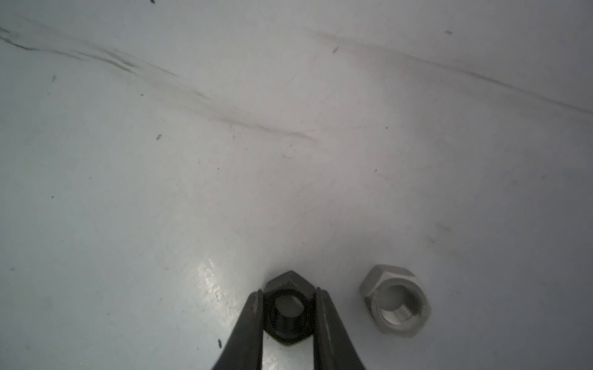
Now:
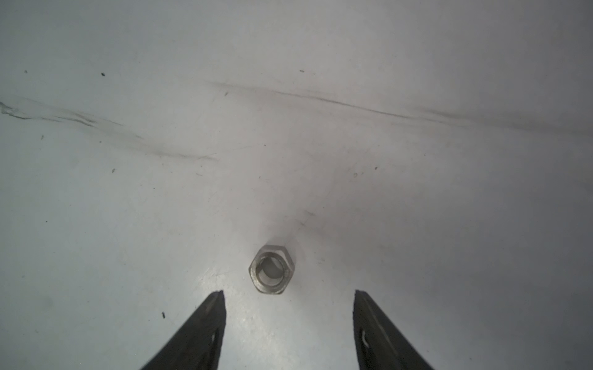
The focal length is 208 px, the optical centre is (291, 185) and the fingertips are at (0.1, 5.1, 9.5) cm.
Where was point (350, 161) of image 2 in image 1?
[508, 163]
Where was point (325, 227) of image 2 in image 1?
[465, 250]
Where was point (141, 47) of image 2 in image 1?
out of view
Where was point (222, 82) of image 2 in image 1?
[331, 34]
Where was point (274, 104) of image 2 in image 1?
[405, 73]
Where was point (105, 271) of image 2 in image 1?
[136, 275]
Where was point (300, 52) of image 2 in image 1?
[447, 7]
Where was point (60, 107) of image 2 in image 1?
[84, 39]
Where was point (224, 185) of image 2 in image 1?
[322, 176]
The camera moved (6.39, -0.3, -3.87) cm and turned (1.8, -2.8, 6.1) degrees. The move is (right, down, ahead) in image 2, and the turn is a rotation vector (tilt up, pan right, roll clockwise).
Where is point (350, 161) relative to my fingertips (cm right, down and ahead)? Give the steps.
Match in image 1: (508, 163)
Lens distortion: small
With the camera's turn undone = (508, 163) rotated by (-1.8, 2.8, -6.1) degrees = (526, 144)
Parallax in x = 526 - 350 = 176 px
Pixels from centre = 526 - 291 = 235 px
Depth = (focal length · move right - pixels from centre · move ahead) / parallax = (208 · 6.39 - 235 · (-3.87)) / 176 = (1329.12 - (-909.45)) / 176 = 2238.57 / 176 = 12.7 cm
Right of the camera ≈ 3.6 cm
Down from the camera ≈ -1.3 cm
Offset = (right, down, depth) - fingertips = (3.6, -1.3, 12.7) - (0.1, 5.1, 9.5) = (3.5, -6.4, 3.2) cm
Between the fingers? no
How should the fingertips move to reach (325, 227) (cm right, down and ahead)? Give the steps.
Match in image 1: (465, 250)
Lens distortion: small
With the camera's turn undone = (465, 250) rotated by (-1.8, 2.8, -6.1) degrees = (492, 240)
Parallax in x = 492 - 325 = 167 px
Pixels from centre = 492 - 291 = 201 px
Depth = (focal length · move right - pixels from centre · move ahead) / parallax = (208 · 6.39 - 201 · (-3.87)) / 167 = (1329.12 - (-777.87)) / 167 = 2106.99 / 167 = 12.6 cm
Right of the camera = (x - centre x) · depth / focal length = (325 - 291) · 12.6 / 208 = 2.1 cm
Down from the camera = (y - centre y) · depth / focal length = (227 - 185) · 12.6 / 208 = 2.5 cm
Offset = (right, down, depth) - fingertips = (2.1, 2.5, 12.6) - (0.1, 5.1, 9.5) = (2.0, -2.6, 3.1) cm
Between the fingers? no
